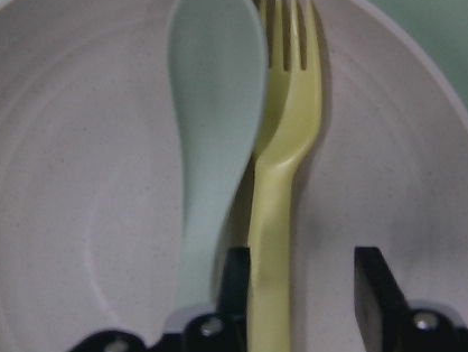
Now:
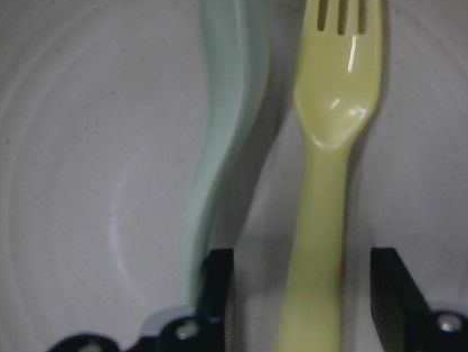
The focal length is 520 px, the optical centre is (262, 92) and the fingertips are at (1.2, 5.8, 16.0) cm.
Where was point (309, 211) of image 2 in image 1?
[260, 230]
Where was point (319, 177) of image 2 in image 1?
[269, 198]
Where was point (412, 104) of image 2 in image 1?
[351, 130]
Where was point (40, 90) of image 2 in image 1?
[20, 128]
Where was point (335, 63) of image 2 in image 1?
[279, 94]
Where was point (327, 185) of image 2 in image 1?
[276, 205]
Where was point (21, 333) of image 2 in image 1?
[7, 351]
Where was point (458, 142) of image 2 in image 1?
[390, 164]
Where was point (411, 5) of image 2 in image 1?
[344, 45]
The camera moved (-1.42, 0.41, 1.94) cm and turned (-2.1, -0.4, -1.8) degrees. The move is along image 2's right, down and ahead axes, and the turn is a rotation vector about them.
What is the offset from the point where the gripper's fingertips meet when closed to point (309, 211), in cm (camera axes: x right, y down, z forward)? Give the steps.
Same point in image 1: (260, 230)
Lens distortion: small
Without the rotation = (260, 230) rotated by (2.1, 0.4, 1.8) degrees = (260, 210)
Disparity in x = 260 - 309 = -49 px
Pixels from centre = 260 - 262 = -2 px
Depth = (focal length * move right - pixels from centre * move ahead) / disparity = (520 * (-1.42) - (-2) * 1.94) / (-49) = (-738.4 - (-3.88)) / (-49) = -734.52 / (-49) = 15.0 cm
Right of the camera = (x - centre x) * depth / focal length = (309 - 262) * 15.0 / 520 = 1.4 cm
Down from the camera = (y - centre y) * depth / focal length = (211 - 92) * 15.0 / 520 = 3.4 cm
From the fingertips = (right, down, depth) - fingertips = (1.4, 3.4, 15.0) - (1.2, 5.8, 16.0) = (0.2, -2.4, -1.0) cm
Would the fingertips close on that exact spot? no
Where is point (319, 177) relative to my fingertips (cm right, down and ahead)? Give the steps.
Same point in image 1: (269, 198)
Lens distortion: small
Without the rotation = (269, 198) rotated by (2.1, 0.4, 1.8) degrees = (270, 179)
Disparity in x = 270 - 319 = -49 px
Pixels from centre = 270 - 262 = 8 px
Depth = (focal length * move right - pixels from centre * move ahead) / disparity = (520 * (-1.42) - 8 * 1.94) / (-49) = (-738.4 - 15.52) / (-49) = -753.92 / (-49) = 15.4 cm
Right of the camera = (x - centre x) * depth / focal length = (319 - 262) * 15.4 / 520 = 1.7 cm
Down from the camera = (y - centre y) * depth / focal length = (177 - 92) * 15.4 / 520 = 2.5 cm
From the fingertips = (right, down, depth) - fingertips = (1.7, 2.5, 15.4) - (1.2, 5.8, 16.0) = (0.5, -3.3, -0.6) cm
Would the fingertips close on that exact spot? no
